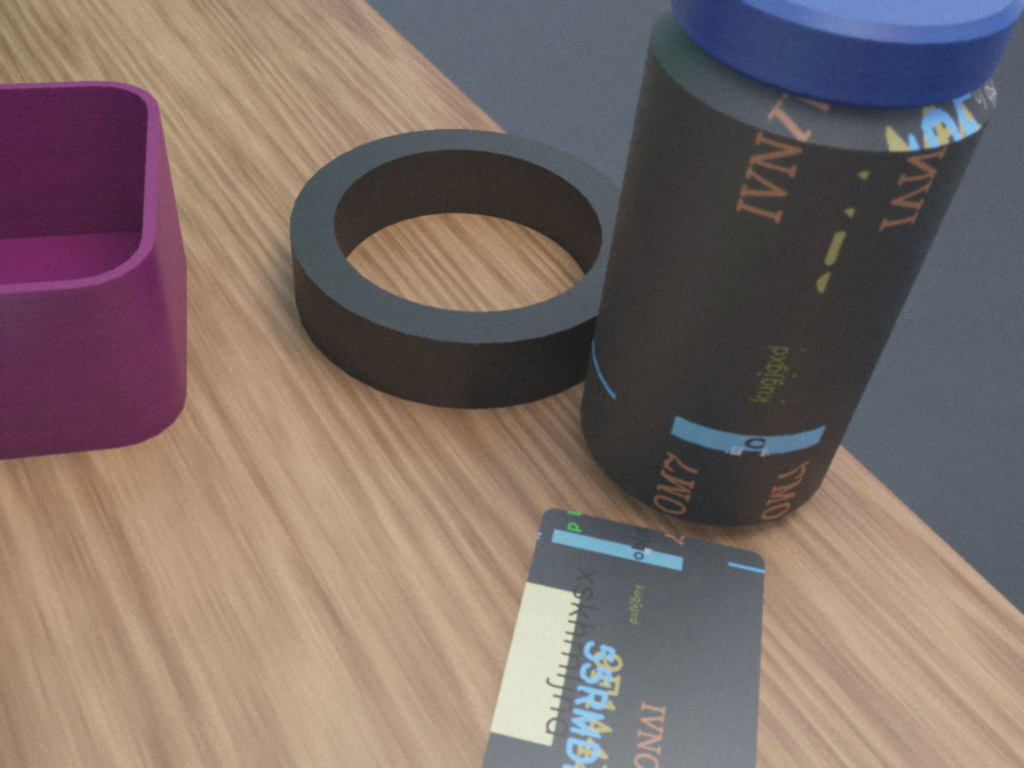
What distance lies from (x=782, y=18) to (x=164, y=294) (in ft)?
0.50

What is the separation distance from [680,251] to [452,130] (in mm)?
147

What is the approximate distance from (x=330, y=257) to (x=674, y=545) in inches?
4.62

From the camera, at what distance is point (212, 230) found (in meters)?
0.32

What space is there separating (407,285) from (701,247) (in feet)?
0.43

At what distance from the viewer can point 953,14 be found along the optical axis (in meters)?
0.17

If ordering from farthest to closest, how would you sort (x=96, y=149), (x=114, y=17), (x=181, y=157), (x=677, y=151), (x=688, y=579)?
(x=114, y=17) → (x=181, y=157) → (x=96, y=149) → (x=688, y=579) → (x=677, y=151)

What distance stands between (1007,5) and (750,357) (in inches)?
3.00

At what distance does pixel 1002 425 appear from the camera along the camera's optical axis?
1215mm

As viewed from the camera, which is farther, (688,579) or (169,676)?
(688,579)

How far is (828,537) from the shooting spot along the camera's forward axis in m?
0.25

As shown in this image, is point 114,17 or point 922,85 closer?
point 922,85

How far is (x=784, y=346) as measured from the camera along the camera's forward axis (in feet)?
0.67

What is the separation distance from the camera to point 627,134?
1606mm

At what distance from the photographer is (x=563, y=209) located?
319mm

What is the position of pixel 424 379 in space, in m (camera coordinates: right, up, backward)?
(-0.023, 0.001, -0.268)

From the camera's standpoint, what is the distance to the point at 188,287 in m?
0.30

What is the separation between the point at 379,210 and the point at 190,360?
0.08m

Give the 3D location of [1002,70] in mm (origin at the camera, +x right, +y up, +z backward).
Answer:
(887, 567, -1869)

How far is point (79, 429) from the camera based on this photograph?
0.25 meters

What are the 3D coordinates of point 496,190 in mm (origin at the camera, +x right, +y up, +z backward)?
(-5, 62, -329)

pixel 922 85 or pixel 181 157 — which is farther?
pixel 181 157

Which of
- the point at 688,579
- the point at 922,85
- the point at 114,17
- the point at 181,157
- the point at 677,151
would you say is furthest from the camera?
the point at 114,17
